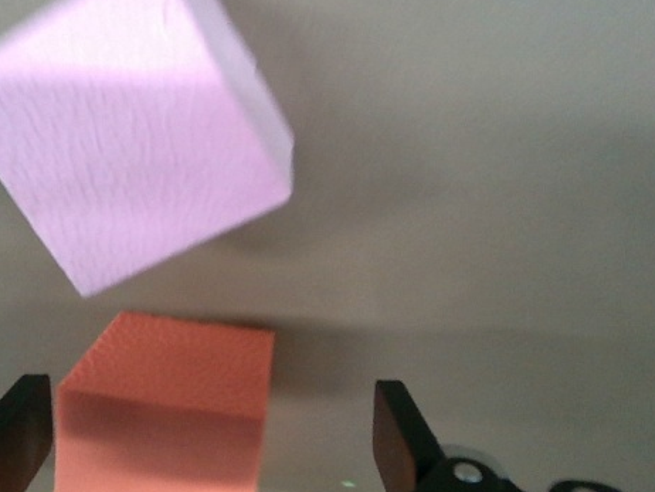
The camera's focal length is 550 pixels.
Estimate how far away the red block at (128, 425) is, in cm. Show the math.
True size ≈ 5.7 cm
Edges: (56, 422), (264, 431)
Size in pixels = √((264 - 56)² + (431 - 422)²) = 208 px
Distance from the camera = focal length · true size / size in pixels = 550 · 5.7 / 208 = 15.1 cm
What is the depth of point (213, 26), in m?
0.12
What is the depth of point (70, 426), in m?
0.15
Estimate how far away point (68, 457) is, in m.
0.15
